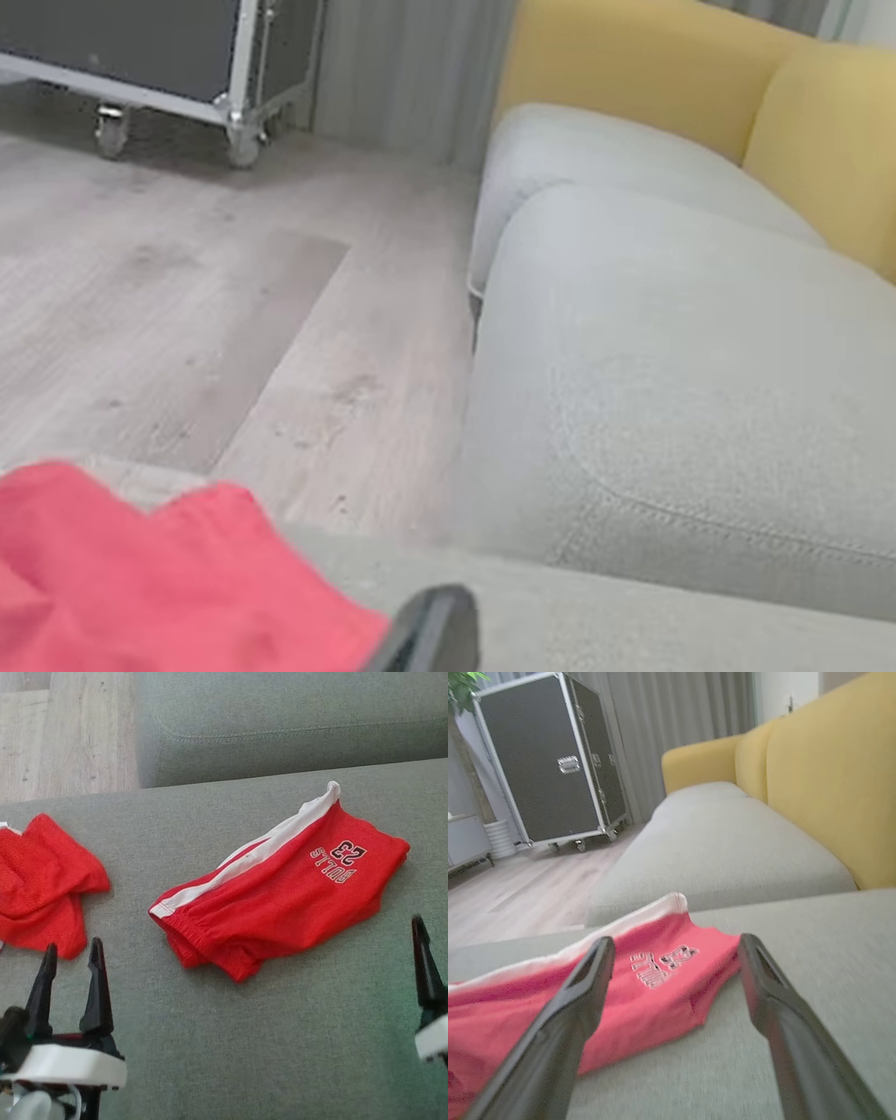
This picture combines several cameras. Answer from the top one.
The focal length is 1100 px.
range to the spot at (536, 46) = 9.3 feet
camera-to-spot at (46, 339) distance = 5.2 feet
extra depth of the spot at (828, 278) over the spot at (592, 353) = 1.6 feet
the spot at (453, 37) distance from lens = 12.0 feet
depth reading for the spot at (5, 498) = 1.1 feet
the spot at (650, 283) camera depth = 3.3 feet
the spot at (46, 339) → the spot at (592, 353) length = 3.2 feet
